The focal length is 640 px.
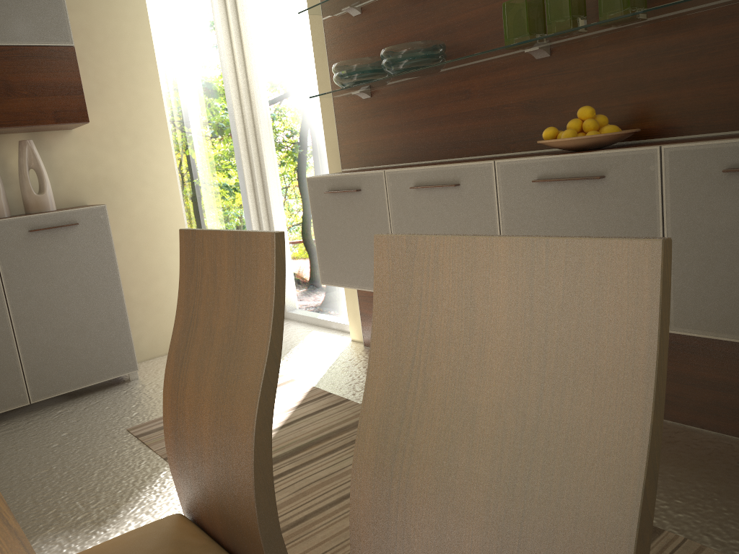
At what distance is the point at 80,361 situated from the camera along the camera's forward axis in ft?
11.4

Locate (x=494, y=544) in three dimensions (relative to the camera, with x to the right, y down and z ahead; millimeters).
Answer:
(122, 261, 626)

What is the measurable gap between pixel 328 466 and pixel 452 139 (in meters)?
1.54

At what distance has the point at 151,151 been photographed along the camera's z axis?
3997mm

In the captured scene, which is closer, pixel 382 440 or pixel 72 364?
pixel 382 440

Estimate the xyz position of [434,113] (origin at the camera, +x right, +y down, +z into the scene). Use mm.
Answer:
(300, -760, 2976)

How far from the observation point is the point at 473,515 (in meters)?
0.65

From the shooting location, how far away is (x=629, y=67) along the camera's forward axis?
223cm

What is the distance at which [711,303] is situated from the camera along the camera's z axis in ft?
6.05

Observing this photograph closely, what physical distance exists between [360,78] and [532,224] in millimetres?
1162

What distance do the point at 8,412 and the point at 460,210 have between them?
8.67ft

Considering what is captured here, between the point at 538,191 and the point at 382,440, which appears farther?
the point at 538,191

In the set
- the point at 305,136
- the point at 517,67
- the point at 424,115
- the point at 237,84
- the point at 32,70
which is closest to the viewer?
the point at 517,67

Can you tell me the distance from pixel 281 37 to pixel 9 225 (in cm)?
196

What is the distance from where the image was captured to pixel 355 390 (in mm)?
3111

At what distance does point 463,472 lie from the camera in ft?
2.18

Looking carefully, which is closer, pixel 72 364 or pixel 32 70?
pixel 32 70

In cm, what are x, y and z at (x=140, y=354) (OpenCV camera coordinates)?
(-145, 49, 404)

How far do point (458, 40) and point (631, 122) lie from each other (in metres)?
0.89

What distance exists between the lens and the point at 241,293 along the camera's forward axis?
1045 mm

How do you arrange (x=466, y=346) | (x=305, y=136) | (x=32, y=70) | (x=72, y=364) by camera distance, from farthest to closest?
(x=305, y=136) → (x=72, y=364) → (x=32, y=70) → (x=466, y=346)

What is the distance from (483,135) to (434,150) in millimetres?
311

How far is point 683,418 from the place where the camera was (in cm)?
235
